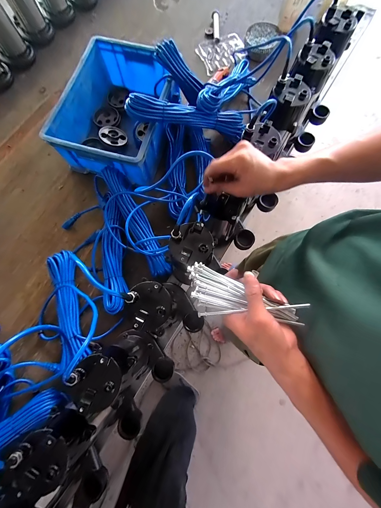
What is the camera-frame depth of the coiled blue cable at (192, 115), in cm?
59.3
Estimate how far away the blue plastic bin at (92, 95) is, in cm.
66.7
